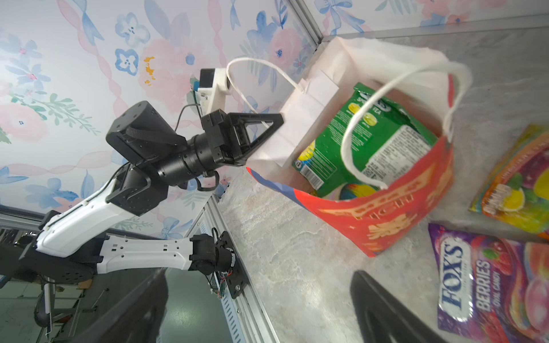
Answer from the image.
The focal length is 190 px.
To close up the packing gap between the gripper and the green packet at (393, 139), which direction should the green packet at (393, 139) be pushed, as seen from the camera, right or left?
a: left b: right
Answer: a
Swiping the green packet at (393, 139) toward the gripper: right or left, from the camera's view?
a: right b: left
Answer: b
